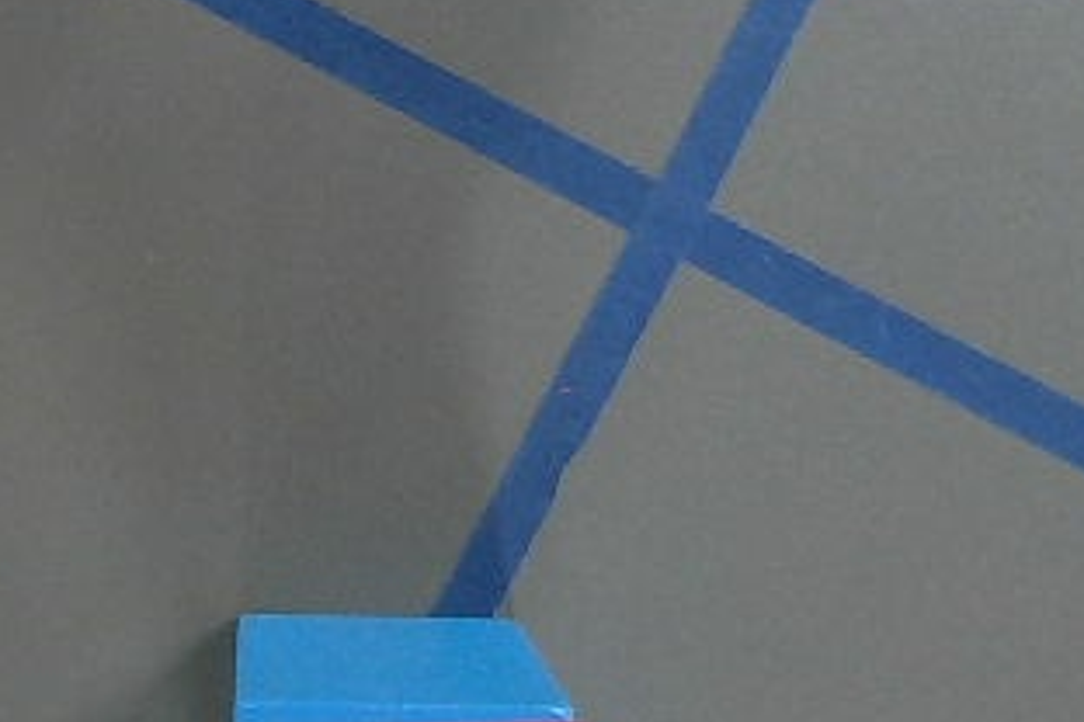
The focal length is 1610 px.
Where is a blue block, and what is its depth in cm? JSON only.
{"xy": [314, 671], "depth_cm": 24.6}
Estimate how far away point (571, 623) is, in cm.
27.9
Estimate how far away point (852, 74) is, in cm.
27.8
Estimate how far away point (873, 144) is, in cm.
27.9
